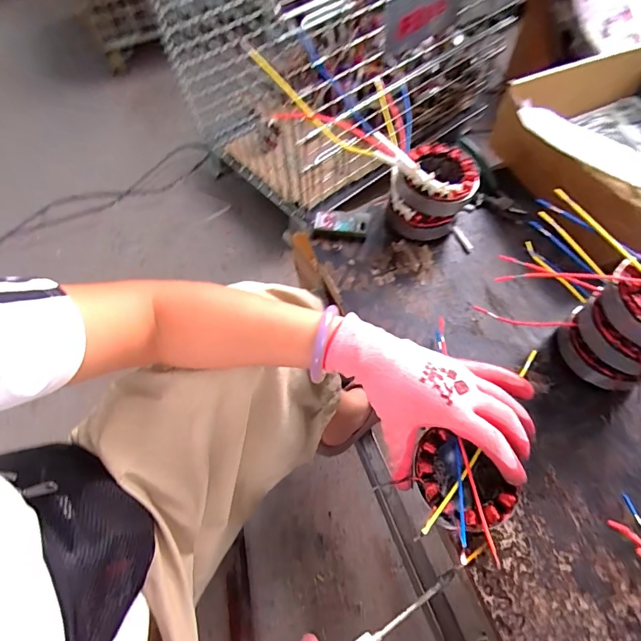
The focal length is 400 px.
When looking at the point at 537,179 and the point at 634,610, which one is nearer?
the point at 634,610

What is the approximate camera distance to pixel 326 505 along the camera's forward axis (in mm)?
865

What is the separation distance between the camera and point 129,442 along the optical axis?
390 mm

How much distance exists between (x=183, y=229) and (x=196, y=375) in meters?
1.133

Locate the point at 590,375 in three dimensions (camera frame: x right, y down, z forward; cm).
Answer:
(25.9, 5.2, 38.6)

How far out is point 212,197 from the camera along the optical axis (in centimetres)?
138.9

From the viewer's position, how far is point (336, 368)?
1.109 ft

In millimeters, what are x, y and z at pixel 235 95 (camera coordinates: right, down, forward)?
(-277, -732, 1311)

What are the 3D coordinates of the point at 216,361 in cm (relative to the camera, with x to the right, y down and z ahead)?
(-9.7, 3.9, 37.7)

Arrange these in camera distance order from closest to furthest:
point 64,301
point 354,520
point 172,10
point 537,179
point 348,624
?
point 64,301 → point 537,179 → point 348,624 → point 354,520 → point 172,10

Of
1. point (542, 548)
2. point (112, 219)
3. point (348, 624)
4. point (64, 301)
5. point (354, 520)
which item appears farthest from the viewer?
point (112, 219)

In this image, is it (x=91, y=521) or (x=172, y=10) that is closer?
(x=91, y=521)

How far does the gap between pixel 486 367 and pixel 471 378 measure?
1.05 inches

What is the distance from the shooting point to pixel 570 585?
1.057 ft

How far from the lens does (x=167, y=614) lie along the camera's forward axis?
14.94 inches

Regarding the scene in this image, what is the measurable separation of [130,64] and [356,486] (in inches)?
69.82

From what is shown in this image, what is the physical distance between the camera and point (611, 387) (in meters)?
0.379

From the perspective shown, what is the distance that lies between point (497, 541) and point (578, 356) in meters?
0.191

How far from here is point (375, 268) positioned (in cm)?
47.7

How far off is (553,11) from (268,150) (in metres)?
0.763

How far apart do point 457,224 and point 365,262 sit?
0.128 meters

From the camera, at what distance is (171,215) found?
139.1 cm

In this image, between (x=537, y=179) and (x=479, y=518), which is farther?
(x=537, y=179)
